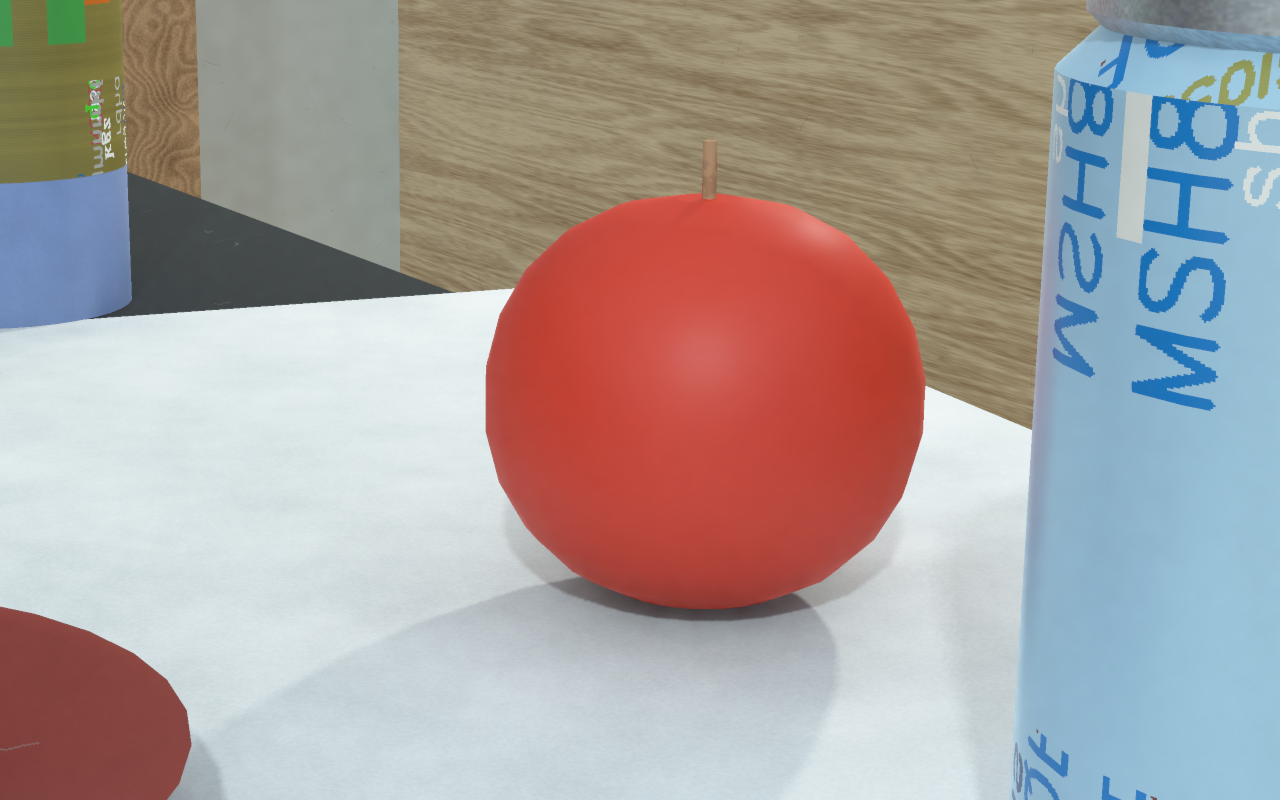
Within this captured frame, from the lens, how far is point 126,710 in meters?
0.32

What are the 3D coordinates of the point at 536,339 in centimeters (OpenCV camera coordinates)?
(-1.8, -1.0, 38.6)

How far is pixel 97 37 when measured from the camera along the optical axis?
2.056 ft

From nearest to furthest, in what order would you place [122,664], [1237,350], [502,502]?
[1237,350], [122,664], [502,502]

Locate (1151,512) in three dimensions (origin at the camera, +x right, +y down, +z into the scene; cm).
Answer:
(5.6, 1.2, 24.8)

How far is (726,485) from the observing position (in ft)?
1.23

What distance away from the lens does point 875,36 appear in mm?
1043

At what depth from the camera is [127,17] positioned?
1954 mm

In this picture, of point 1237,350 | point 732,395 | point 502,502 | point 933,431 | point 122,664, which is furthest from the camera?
point 933,431

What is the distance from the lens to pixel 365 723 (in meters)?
0.35

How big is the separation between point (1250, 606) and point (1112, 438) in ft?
0.08

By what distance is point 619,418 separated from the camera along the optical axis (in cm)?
37.4

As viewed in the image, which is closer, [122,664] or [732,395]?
[122,664]

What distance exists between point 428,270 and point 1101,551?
1210 millimetres

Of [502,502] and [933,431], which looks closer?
[502,502]

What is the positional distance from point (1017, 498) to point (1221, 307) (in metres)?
0.25

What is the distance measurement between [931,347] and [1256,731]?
0.80 meters

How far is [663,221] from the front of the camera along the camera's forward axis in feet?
1.28

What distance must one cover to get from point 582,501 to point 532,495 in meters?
0.01

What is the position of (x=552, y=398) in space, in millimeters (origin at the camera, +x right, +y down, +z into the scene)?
(-15, 0, 381)

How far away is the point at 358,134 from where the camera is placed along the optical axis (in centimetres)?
330.5

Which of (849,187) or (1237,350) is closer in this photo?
(1237,350)

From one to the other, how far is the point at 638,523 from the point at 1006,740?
0.232 ft
